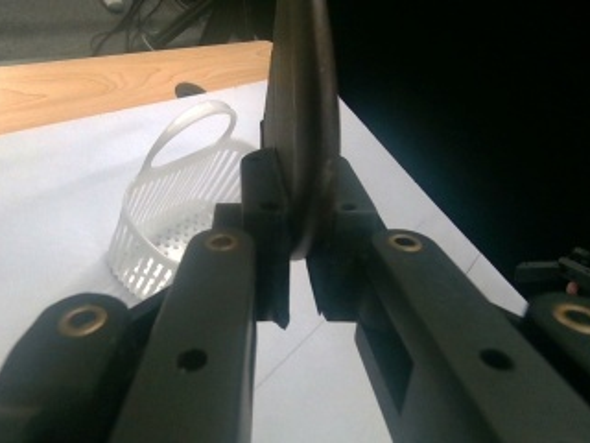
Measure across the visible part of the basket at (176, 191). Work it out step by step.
Actual span: about 14.6 cm
Edges: (113, 270), (235, 124)
Span in the image = sqrt((235 - 113)^2 + (270 - 124)^2) = 190 px
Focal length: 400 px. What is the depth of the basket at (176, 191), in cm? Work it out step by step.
Depth = focal length * actual span / span in the image = 400 * 14.6 / 190 = 30.7 cm
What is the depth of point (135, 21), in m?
1.59
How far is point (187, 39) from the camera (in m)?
1.62
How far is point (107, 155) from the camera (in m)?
0.38
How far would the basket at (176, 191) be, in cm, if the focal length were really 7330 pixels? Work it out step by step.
Depth = focal length * actual span / span in the image = 7330 * 14.6 / 190 = 563.3 cm
